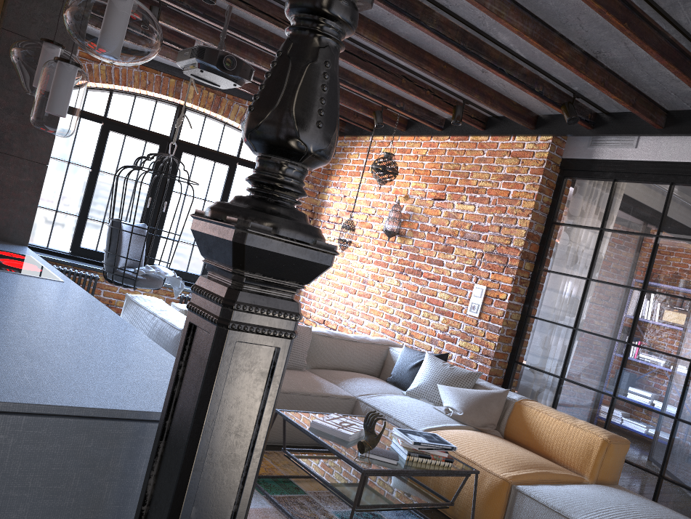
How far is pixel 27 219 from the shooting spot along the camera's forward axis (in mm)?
3836

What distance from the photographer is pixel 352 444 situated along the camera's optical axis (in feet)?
10.0

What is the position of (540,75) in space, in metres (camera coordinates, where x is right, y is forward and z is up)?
(1.27, 4.22, 1.19)

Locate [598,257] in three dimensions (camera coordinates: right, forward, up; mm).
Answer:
(1833, 4685, 13)

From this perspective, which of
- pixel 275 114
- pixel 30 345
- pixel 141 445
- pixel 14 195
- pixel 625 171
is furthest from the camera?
pixel 625 171

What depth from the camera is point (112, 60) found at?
244cm

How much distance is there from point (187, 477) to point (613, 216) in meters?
4.28

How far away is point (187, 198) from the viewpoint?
43.6 m

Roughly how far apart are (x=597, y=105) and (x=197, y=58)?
2709 millimetres

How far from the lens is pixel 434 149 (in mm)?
5996

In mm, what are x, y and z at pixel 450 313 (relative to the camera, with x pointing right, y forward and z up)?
(884, 5409, -455)

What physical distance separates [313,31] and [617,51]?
118 inches

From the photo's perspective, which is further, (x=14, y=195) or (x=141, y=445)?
(x=14, y=195)

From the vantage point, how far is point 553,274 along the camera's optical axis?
16.2 feet

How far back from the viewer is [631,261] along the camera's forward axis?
4484 mm

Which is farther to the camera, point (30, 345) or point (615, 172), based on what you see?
point (615, 172)

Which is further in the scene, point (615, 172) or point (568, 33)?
point (615, 172)

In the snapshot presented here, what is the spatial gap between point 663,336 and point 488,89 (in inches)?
81.9

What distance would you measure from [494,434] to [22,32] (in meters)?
3.75

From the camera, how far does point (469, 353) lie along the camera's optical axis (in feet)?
17.0

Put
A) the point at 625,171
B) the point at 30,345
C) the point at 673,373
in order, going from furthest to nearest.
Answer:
the point at 625,171 > the point at 673,373 > the point at 30,345

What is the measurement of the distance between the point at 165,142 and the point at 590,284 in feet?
15.2

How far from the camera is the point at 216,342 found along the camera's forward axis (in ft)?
3.42
